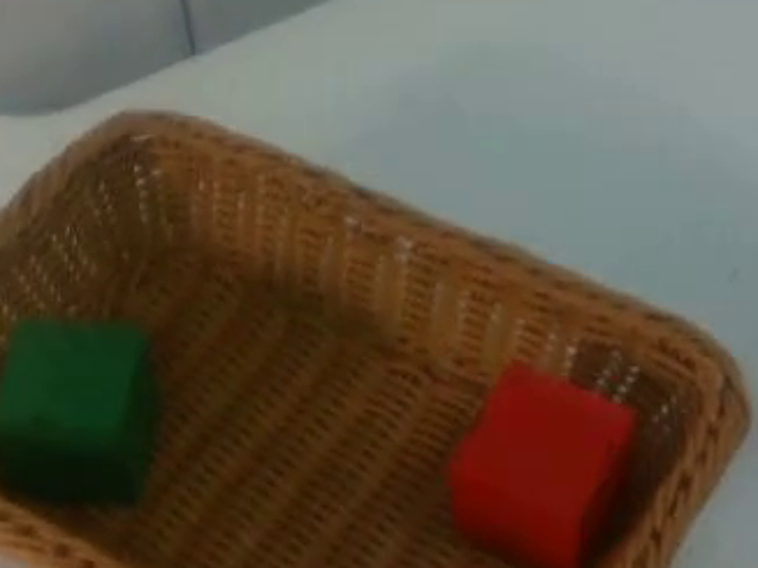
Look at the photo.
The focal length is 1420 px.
Please report the distance between the lens and the green cube located at x=75, y=406. I need it in inches.
Answer:
20 in
How wide does the hand have to open to take the red cube located at x=538, y=469 in inches?
Answer:
2 in
Out of the basket and the red cube located at x=538, y=469, which is closer in?
Answer:
the red cube
what's the real distance the green cube located at x=75, y=406 to the red cube located at x=538, y=469
I need it in inches.
Answer:
6 in
